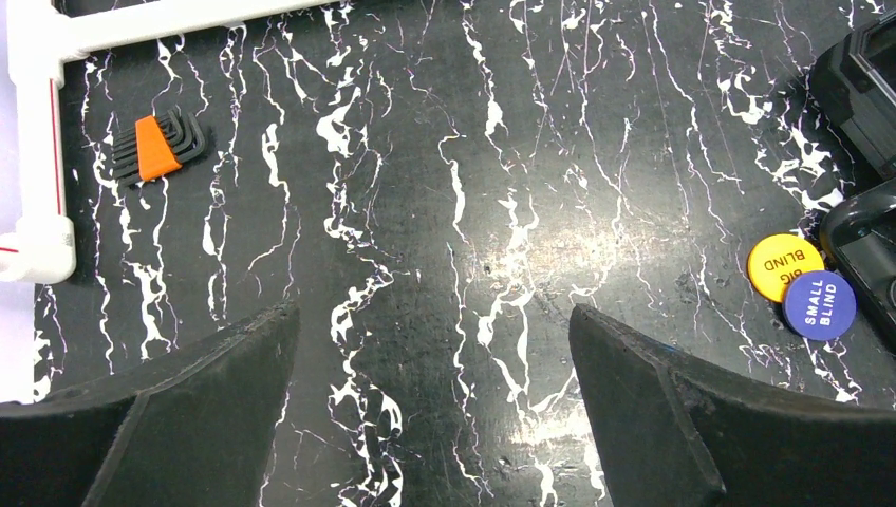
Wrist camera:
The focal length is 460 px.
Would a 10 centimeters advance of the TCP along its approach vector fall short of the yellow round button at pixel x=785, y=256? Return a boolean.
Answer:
True
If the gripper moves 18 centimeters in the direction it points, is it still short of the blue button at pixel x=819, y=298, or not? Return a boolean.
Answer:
False
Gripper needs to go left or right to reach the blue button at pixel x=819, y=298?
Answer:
right
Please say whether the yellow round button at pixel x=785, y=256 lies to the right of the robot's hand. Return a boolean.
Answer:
True
